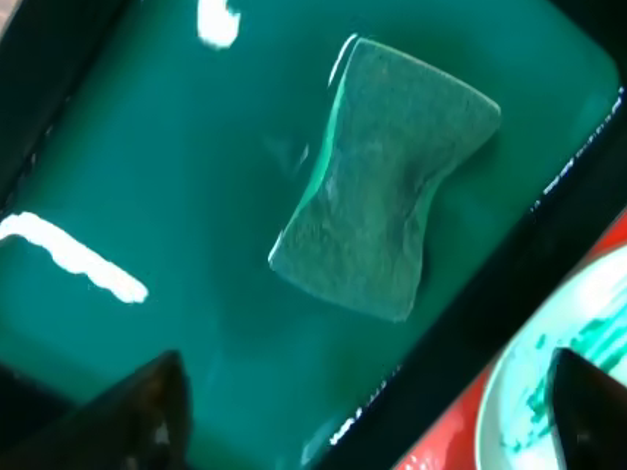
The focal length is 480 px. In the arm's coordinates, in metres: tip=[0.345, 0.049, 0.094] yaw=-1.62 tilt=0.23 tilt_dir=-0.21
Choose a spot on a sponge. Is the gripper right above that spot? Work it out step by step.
Sponge: at (384, 176)
Going straight down, the gripper lands at: (360, 255)
Gap right in the picture ≈ 0.009 m
Gap up in the picture ≈ 0.028 m
Picture right, in the arm's axes = (cos(yaw), sin(yaw)) = (cos(-1.62), sin(-1.62)) = (-0.049, -0.999)
Picture up, in the arm's axes = (-sin(yaw), cos(yaw)) = (0.999, -0.049)
Move = gap right × picture right + gap up × picture up = 0.009 × (-0.049, -0.999) + 0.028 × (0.999, -0.049) = (0.028, -0.010) m
Goal = tip + move = (0.345, 0.049) + (0.028, -0.010) = (0.373, 0.039) m
Distance to move = √(0.028² + (-0.010)²) = 0.030 m
Lined up (within 0.02 m)? 0.030 ≥ 0.02, so no
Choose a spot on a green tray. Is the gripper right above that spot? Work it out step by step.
Green tray: at (120, 133)
Going straight down, the gripper lands at: (360, 255)
Gap right in the picture ≈ -0.092 m
Gap up in the picture ≈ 0.041 m
Picture right, in the arm's axes = (cos(yaw), sin(yaw)) = (cos(-1.62), sin(-1.62)) = (-0.049, -0.999)
Picture up, in the arm's axes = (-sin(yaw), cos(yaw)) = (0.999, -0.049)
Move = gap right × picture right + gap up × picture up = -0.092 × (-0.049, -0.999) + 0.041 × (0.999, -0.049) = (0.045, 0.090) m
Goal = tip + move = (0.345, 0.049) + (0.045, 0.090) = (0.390, 0.139) m
Distance to move = √(0.045² + 0.090²) = 0.101 m
Lined up (within 0.02 m)? 0.101 ≥ 0.02, so no
